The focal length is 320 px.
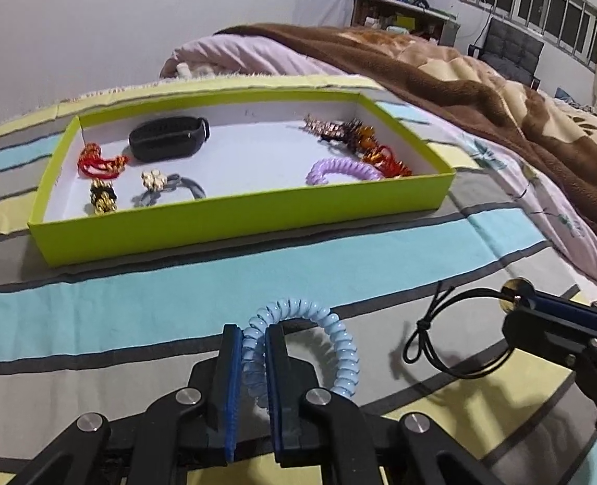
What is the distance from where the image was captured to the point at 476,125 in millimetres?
536

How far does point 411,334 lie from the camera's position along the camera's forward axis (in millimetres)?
157

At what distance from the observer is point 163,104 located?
9.66 inches

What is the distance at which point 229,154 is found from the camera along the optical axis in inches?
9.63

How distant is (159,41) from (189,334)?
1387mm

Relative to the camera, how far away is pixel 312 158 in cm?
25.5

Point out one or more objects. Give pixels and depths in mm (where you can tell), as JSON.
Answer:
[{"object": "black band", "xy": [168, 137]}, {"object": "lime-green cardboard tray", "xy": [238, 228], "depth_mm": 176}, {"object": "purple coil tie", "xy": [342, 170]}, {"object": "pale blue coil hair tie", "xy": [311, 335]}]

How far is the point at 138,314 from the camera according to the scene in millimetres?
140

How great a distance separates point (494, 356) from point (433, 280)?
0.062 meters

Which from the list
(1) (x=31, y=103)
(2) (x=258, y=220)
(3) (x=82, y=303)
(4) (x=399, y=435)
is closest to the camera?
(4) (x=399, y=435)

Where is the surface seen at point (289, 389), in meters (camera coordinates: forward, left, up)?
(0.083, 0.002, -0.041)

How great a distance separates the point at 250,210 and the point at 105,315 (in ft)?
0.307

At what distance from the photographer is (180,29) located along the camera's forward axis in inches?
43.36

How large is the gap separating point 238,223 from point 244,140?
4.69 inches

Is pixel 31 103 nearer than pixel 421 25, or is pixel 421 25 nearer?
pixel 31 103

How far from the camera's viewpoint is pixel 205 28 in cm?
119.8

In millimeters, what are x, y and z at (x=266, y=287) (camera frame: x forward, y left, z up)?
(163, 16, -23)
